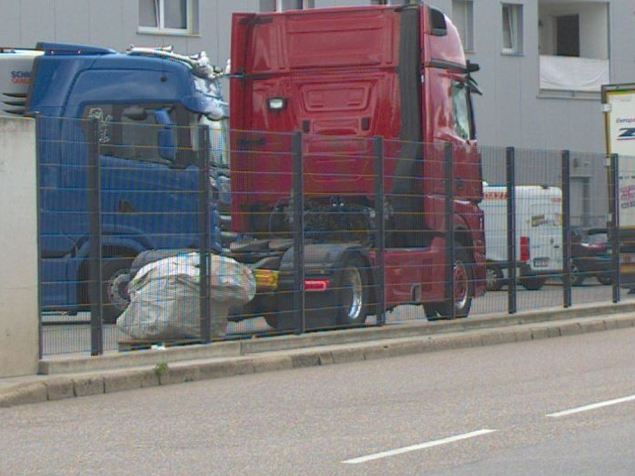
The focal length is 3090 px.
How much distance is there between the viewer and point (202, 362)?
1107 inches

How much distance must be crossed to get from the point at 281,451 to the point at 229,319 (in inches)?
399

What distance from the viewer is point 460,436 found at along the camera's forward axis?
21755 mm

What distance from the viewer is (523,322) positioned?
124ft

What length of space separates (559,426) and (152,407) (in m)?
3.35

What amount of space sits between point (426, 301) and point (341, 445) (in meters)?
14.7

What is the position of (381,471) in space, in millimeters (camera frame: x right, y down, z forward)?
(398, 1434, 19049)

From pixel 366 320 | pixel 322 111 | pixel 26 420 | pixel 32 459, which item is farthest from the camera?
pixel 322 111

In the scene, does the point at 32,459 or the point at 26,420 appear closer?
the point at 32,459

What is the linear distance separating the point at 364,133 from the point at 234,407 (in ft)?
44.8

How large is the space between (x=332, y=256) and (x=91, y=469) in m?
13.3

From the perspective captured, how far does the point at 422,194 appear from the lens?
37.3 meters

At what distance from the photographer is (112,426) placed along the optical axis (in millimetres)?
22094

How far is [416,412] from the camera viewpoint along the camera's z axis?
23999mm

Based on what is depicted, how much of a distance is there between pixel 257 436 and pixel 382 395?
15.1 feet

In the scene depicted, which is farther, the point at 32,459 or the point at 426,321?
the point at 426,321

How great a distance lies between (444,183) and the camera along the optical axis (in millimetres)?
37173

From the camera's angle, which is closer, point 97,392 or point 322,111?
point 97,392

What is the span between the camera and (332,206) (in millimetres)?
32067

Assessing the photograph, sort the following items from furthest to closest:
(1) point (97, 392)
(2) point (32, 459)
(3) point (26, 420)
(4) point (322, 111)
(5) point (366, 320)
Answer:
(4) point (322, 111)
(5) point (366, 320)
(1) point (97, 392)
(3) point (26, 420)
(2) point (32, 459)

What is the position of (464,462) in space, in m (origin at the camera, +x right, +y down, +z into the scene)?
(0.94, 1.43, 19.70)

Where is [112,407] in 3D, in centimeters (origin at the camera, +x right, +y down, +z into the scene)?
(-159, 130, 2396)

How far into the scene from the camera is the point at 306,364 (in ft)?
97.9
